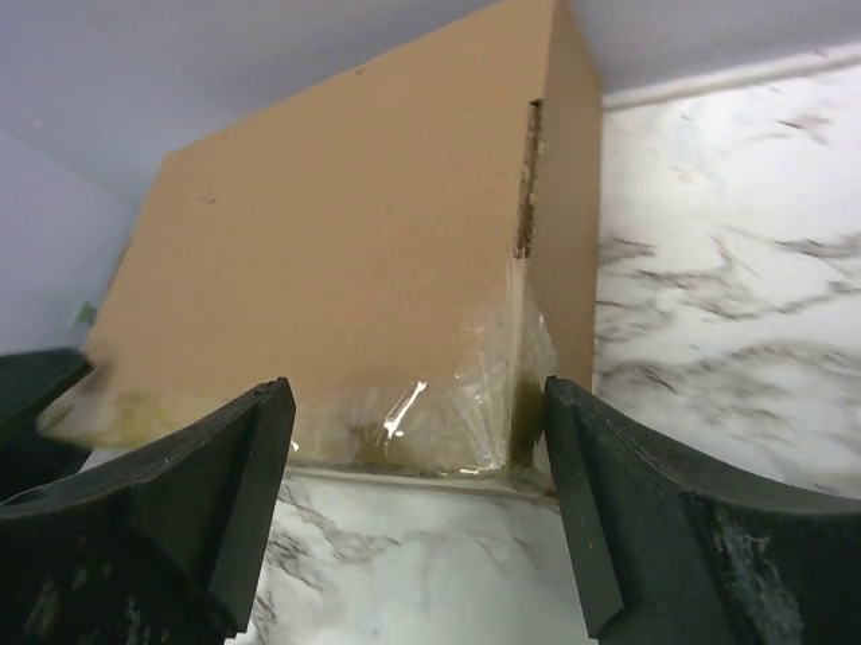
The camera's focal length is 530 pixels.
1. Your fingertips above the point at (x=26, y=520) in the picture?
Yes.
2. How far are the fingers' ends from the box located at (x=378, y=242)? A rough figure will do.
6 cm.
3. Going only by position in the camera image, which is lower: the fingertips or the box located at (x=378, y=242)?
The fingertips.
